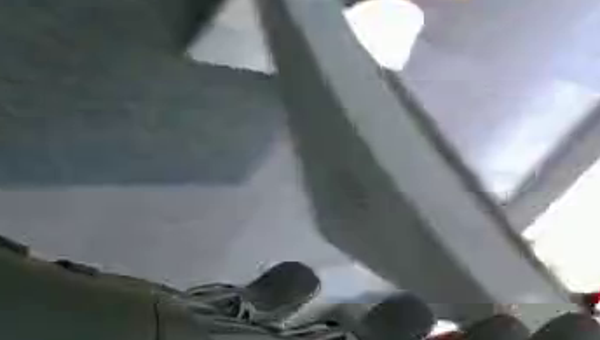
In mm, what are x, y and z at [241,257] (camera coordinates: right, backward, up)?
(-188, -2613, -293)

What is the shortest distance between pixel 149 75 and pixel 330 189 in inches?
20.82

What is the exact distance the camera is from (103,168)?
6.120 feet

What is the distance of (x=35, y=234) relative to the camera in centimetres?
192.7

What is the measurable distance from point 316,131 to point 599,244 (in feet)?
8.55

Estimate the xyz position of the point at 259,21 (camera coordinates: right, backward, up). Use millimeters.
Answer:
(-83, -1639, 320)

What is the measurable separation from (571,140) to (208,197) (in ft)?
7.04

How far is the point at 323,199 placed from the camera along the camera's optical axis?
1.44 meters

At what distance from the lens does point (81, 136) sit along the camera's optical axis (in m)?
1.74

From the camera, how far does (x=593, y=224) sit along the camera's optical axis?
141.95 inches

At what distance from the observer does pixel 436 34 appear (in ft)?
7.36

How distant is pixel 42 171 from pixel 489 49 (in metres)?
1.47

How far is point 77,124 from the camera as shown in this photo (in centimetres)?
169.8

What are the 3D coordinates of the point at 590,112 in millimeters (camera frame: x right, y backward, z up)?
(1409, -3509, 279)

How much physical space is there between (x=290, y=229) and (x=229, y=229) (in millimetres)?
297

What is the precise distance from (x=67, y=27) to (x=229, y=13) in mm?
325

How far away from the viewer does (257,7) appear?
1628mm

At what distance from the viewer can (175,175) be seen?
203.6 cm
